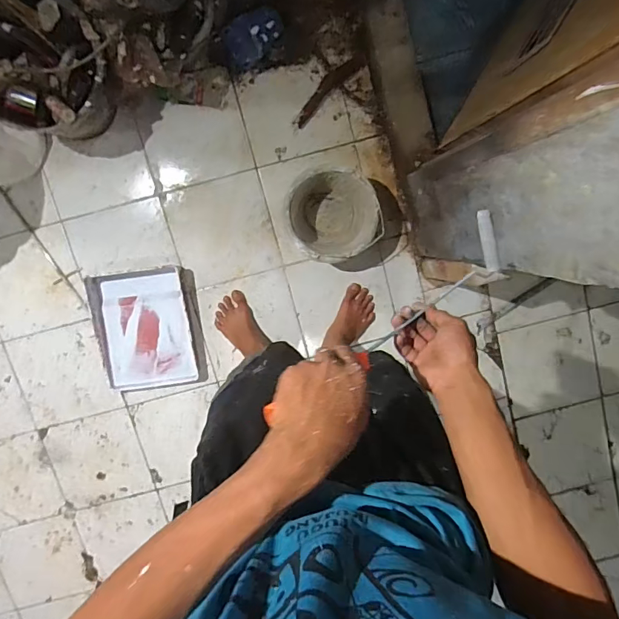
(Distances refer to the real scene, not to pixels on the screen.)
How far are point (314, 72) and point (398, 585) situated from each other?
51.82 inches

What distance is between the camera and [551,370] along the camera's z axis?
1.46m

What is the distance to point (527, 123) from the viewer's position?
0.62 m

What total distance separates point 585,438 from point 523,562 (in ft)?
4.43

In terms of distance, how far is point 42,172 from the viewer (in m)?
1.28

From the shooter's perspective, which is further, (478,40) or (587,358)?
(587,358)

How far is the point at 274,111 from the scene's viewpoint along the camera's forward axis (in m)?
1.28

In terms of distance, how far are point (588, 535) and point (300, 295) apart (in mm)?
1326

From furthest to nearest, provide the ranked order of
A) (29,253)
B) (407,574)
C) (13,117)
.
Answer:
(29,253), (13,117), (407,574)

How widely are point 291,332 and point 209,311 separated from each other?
0.864 ft

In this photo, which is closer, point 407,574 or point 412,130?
point 407,574

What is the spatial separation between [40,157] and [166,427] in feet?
2.92

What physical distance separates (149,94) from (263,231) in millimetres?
488

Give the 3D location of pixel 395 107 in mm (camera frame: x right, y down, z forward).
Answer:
(239, -563, 1229)

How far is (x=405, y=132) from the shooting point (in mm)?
1239

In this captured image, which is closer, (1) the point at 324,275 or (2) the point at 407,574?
(2) the point at 407,574

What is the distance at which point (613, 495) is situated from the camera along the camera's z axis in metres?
1.55

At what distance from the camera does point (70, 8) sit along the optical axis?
0.99 meters

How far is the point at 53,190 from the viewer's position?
1295mm

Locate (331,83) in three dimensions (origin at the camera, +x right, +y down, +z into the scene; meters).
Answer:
(0.064, -0.657, 1.284)

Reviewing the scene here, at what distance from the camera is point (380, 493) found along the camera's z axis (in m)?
0.43

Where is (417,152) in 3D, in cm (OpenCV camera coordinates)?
(30.7, -44.8, 125.8)

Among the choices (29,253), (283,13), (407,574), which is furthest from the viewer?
(29,253)
